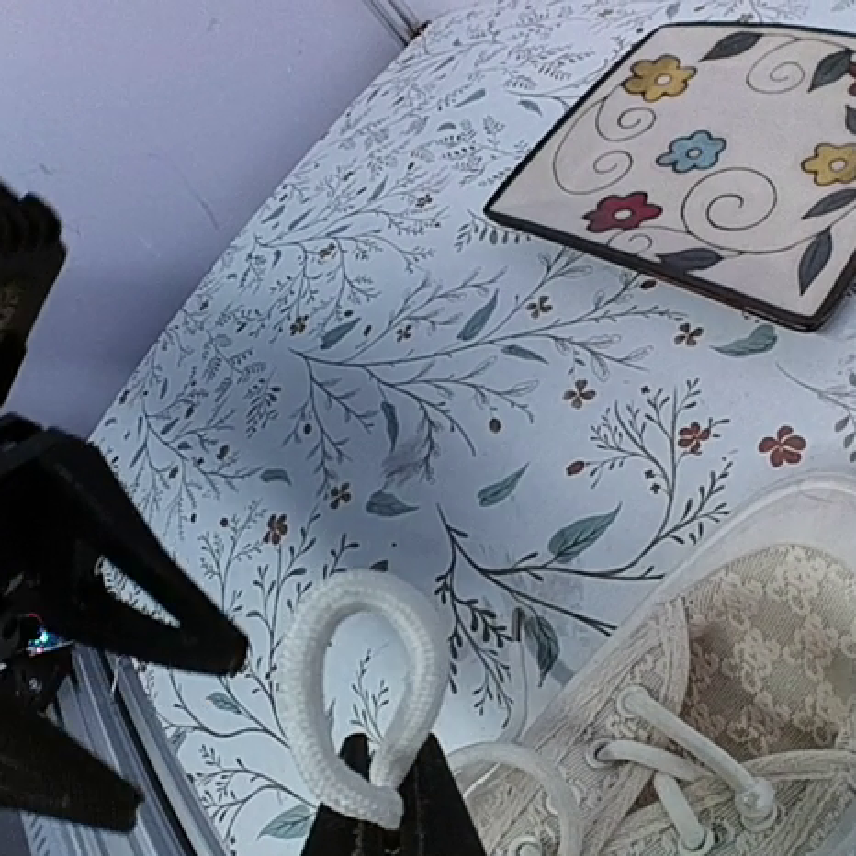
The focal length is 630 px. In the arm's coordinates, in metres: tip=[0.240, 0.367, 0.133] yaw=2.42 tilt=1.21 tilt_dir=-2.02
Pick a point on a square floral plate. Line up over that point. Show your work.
Square floral plate: at (735, 164)
Where the gripper would land: (545, 783)
Offset right in the image ≈ 0.137 m
Offset up in the image ≈ 0.243 m
Image right, in the arm's axes = (cos(yaw), sin(yaw)) = (cos(2.42), sin(2.42)) = (-0.751, 0.661)
Image up, in the arm's axes = (-sin(yaw), cos(yaw)) = (-0.661, -0.751)
Move = offset right * image right + offset up * image up = 0.137 * (-0.751, 0.661) + 0.243 * (-0.661, -0.751) = (-0.264, -0.092) m
Goal = tip + move = (0.240, 0.367) + (-0.264, -0.092) = (-0.024, 0.275) m
Distance to move = sqrt((-0.264)^2 + (-0.092)^2) = 0.280 m
Lined up already (within 0.02 m)? 0.280 >= 0.02, so no
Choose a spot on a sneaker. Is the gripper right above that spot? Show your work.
Sneaker: at (743, 733)
Where the gripper would land: (545, 783)
Offset right in the image ≈ 0.046 m
Offset up in the image ≈ 0.003 m
Image right, in the arm's axes = (cos(yaw), sin(yaw)) = (cos(2.42), sin(2.42)) = (-0.751, 0.661)
Image up, in the arm's axes = (-sin(yaw), cos(yaw)) = (-0.661, -0.751)
Move = offset right * image right + offset up * image up = 0.046 * (-0.751, 0.661) + 0.003 * (-0.661, -0.751) = (-0.037, 0.028) m
Goal = tip + move = (0.240, 0.367) + (-0.037, 0.028) = (0.203, 0.395) m
Distance to move = sqrt((-0.037)^2 + 0.028^2) = 0.046 m
Lined up (within 0.02 m)? 0.046 >= 0.02, so no
